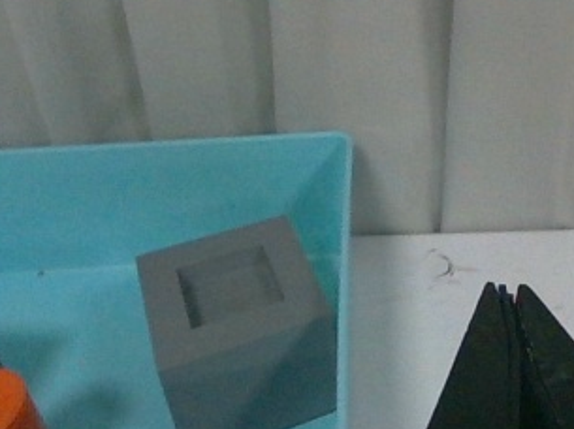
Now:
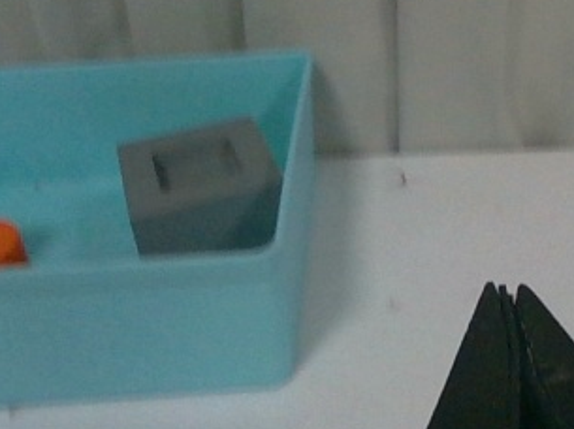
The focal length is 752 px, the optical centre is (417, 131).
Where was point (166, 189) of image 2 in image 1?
[196, 321]
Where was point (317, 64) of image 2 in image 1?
[357, 146]
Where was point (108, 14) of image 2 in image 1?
[120, 86]
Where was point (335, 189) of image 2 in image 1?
[375, 279]
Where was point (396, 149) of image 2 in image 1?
[438, 229]
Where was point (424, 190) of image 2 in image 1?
[474, 282]
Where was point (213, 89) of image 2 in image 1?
[240, 172]
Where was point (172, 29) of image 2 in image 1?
[193, 105]
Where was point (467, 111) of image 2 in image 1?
[520, 190]
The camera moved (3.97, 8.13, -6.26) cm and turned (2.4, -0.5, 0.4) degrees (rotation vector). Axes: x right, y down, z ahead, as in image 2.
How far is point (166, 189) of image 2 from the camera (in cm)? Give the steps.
Match in image 1: (196, 321)
Lens distortion: small
Without the rotation = (196, 321) rotated by (-2.4, 0.5, -0.4) degrees = (202, 356)
Parallax in y = 356 - 189 = 167 px
Pixels from centre = 356 - 131 = 225 px
Depth = (focal length * move down - pixels from centre * move ahead) / parallax = (752 * 8.13 - 225 * (-6.26)) / 167 = (6113.76 - (-1408.5)) / 167 = 7522.26 / 167 = 45.0 cm
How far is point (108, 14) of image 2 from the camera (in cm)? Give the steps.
Match in image 1: (120, 86)
Lens distortion: small
Without the rotation = (120, 86) rotated by (-2.4, 0.5, -0.4) degrees = (128, 120)
Parallax in y = 120 - 14 = 106 px
Pixels from centre = 120 - 131 = -11 px
Depth = (focal length * move down - pixels from centre * move ahead) / parallax = (752 * 8.13 - (-11) * (-6.26)) / 106 = (6113.76 - 68.86) / 106 = 6044.9 / 106 = 57.0 cm
